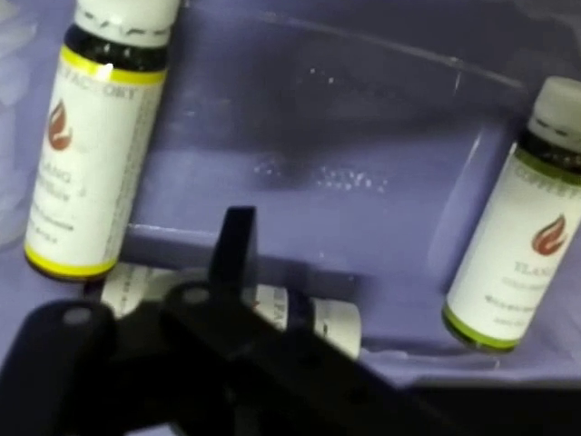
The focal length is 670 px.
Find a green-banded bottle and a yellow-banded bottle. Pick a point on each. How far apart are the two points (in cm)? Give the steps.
Green-banded bottle: at (528, 228), depth ≈ 17.6 cm
Yellow-banded bottle: at (98, 146), depth ≈ 15.8 cm
Gap across the image ≈ 11.0 cm
Depth gap = 17.6 - 15.8 = 1.8 cm
Straight-line distance = √(gap across the image² + depth gap²) = √(11.0² + 1.8²) = 11.1 cm
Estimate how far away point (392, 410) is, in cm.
8.1
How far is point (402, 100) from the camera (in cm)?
18.1
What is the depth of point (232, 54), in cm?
17.1
